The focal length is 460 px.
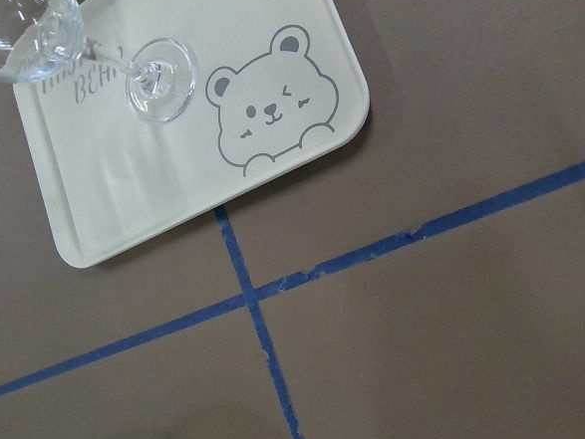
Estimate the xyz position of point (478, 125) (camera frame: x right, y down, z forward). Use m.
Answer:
(0.117, -0.059, 0.292)

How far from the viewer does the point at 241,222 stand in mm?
357

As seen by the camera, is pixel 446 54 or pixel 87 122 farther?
pixel 87 122

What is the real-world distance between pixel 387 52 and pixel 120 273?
284mm

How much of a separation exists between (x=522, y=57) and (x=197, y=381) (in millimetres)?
328

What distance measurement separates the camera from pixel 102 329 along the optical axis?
1.349ft

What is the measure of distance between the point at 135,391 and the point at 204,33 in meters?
0.31

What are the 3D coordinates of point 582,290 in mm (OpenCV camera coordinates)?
(168, 41, 268)

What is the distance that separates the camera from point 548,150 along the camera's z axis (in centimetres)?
27.7

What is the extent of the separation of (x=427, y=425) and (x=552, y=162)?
183 mm

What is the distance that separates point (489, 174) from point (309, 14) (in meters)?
0.17

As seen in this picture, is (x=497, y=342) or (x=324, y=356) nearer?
(x=497, y=342)

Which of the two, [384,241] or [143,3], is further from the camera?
[143,3]

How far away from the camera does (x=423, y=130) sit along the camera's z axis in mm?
305

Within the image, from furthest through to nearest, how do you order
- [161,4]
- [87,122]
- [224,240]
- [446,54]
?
1. [87,122]
2. [161,4]
3. [224,240]
4. [446,54]

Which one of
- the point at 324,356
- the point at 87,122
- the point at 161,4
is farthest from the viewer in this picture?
the point at 87,122

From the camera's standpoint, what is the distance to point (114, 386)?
405 millimetres

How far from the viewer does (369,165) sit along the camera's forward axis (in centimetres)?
31.9

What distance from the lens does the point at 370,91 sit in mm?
319

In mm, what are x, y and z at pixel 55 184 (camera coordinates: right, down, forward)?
(-223, -33, 431)

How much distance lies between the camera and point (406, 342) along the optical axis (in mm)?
307

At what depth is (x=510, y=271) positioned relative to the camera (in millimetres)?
283

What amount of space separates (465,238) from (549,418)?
0.381 feet
